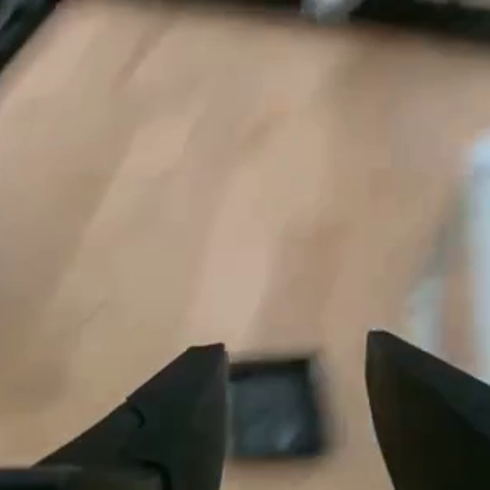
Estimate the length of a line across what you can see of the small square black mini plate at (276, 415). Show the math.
True size ≈ 5.9 cm
Edge pixels: (274, 360), (278, 456)
Size in the image = √((278 − 274)² + (456 − 360)²) = 96 px
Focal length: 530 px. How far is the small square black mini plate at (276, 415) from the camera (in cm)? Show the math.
Distance = focal length × true size ÷ size in the image = 530 × 5.9 ÷ 96 = 32.6 cm
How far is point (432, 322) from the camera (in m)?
0.359
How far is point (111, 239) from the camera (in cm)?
39.9
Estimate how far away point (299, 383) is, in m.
0.332
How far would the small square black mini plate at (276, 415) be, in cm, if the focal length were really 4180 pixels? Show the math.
Distance = focal length × true size ÷ size in the image = 4180 × 5.9 ÷ 96 = 256.9 cm
